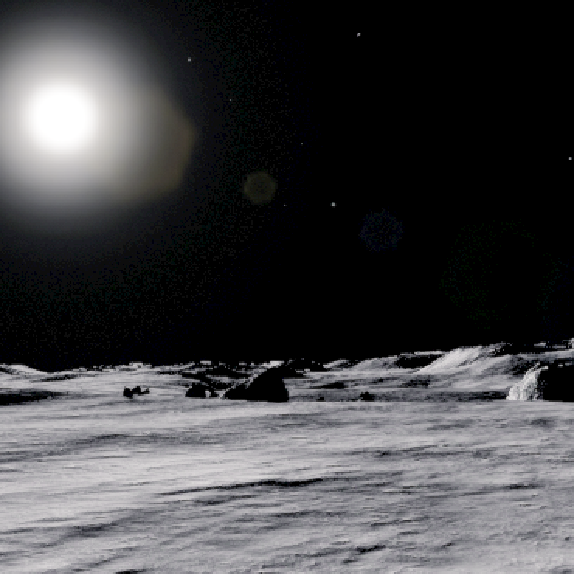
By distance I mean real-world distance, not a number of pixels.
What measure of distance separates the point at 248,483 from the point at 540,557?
36.2 ft

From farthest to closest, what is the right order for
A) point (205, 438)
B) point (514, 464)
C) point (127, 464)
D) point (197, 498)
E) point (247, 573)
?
point (205, 438) → point (127, 464) → point (514, 464) → point (197, 498) → point (247, 573)

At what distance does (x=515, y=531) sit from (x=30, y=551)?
10.3 metres

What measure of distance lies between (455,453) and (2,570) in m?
19.9

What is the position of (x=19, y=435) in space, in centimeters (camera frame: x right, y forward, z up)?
(-1992, 4076, -1079)

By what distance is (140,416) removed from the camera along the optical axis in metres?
55.4

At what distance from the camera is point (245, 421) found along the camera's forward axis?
47463 mm

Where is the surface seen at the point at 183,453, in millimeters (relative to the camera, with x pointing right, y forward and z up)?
(-5397, 28793, -8726)

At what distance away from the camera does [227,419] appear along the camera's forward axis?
162 ft

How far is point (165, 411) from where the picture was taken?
2411 inches

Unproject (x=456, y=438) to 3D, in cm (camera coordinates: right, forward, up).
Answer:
(1045, 3153, -901)

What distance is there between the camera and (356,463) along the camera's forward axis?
22929 mm

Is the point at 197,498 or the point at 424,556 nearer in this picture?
the point at 424,556

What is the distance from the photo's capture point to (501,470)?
19.8 metres

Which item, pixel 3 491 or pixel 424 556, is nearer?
pixel 424 556

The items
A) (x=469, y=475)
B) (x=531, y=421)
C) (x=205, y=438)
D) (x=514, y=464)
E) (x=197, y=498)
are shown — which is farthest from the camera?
(x=531, y=421)

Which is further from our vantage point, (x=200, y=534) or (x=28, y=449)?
(x=28, y=449)

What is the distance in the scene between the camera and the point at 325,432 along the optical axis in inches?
1484

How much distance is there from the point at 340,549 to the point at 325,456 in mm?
14688

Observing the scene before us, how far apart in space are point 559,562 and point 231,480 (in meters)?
12.4

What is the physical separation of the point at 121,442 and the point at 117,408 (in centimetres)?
3579

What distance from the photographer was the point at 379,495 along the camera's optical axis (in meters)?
16.1

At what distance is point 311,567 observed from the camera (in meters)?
9.85
